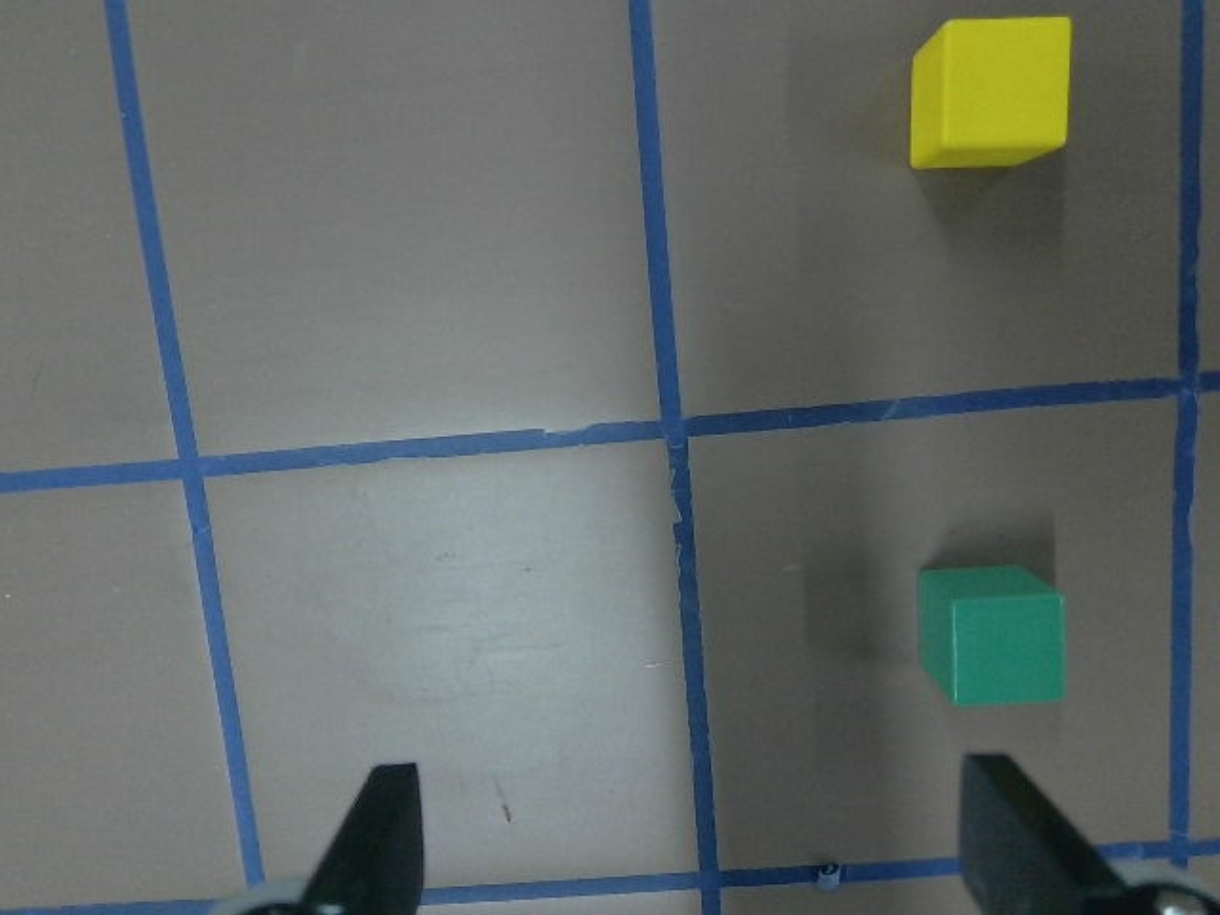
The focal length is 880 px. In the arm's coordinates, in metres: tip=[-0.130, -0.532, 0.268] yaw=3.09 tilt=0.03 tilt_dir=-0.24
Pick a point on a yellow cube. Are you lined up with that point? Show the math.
Yellow cube: pixel (988, 77)
Spot straight below the gripper: (660, 517)
Gap right in the picture ≈ 0.133 m
Gap up in the picture ≈ 0.186 m
Picture right, in the arm's axes = (cos(yaw), sin(yaw)) = (cos(3.09), sin(3.09)) = (-0.999, 0.052)
Picture up, in the arm's axes = (-sin(yaw), cos(yaw)) = (-0.052, -0.999)
Move = gap right * picture right + gap up * picture up = 0.133 * (-0.999, 0.052) + 0.186 * (-0.052, -0.999) = (-0.143, -0.179) m
Goal = tip + move = (-0.130, -0.532) + (-0.143, -0.179) = (-0.273, -0.711) m
Length of the move = sqrt((-0.143)^2 + (-0.179)^2) = 0.229 m
Lined up (within 0.02 m)? 0.229 >= 0.02, so no
